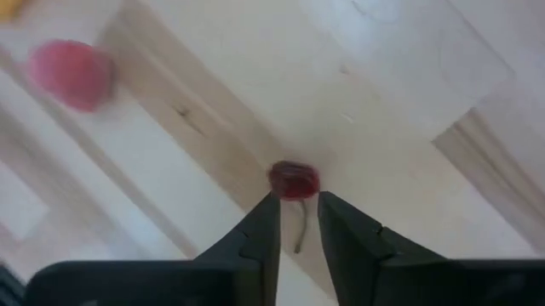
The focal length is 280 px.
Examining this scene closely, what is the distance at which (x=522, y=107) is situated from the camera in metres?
0.12

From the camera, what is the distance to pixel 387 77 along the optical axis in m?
0.12

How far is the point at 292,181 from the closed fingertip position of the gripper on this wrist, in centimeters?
1.9

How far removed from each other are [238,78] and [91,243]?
12.9 centimetres

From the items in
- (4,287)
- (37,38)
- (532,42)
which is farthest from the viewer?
(4,287)

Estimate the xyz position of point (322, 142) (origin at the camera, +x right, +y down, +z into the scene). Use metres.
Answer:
(0.023, -0.006, 0.133)

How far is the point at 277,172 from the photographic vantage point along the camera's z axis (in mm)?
132

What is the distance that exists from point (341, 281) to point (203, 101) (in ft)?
0.33

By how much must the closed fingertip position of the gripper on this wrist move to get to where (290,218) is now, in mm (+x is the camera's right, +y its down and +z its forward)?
(-2, 14, 32)

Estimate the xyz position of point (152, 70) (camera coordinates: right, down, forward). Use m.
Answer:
(-0.061, -0.043, 0.138)

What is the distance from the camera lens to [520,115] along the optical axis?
11.9cm

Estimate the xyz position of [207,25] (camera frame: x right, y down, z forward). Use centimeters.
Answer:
(-3.2, -6.2, 13.1)

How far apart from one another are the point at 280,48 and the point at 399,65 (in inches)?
2.14

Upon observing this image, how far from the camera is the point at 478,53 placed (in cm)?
11.8

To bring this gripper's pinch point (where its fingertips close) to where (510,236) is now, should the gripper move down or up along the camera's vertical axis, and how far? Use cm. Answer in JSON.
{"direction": "down", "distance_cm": 2.0}

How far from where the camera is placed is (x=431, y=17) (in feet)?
0.39

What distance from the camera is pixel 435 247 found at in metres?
0.13

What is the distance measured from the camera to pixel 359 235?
6.9 cm

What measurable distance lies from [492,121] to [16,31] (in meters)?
0.24

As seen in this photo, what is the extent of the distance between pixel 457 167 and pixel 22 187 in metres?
0.24

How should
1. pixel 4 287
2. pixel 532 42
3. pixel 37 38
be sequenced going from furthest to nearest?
pixel 4 287
pixel 37 38
pixel 532 42

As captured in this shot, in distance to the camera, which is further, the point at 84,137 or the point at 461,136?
the point at 84,137

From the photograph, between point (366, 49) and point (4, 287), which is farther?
point (4, 287)

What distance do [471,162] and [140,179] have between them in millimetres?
165

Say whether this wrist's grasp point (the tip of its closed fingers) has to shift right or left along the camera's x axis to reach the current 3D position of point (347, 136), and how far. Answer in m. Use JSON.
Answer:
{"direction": "right", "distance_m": 0.025}

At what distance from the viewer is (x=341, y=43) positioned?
125mm

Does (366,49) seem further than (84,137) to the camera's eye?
No
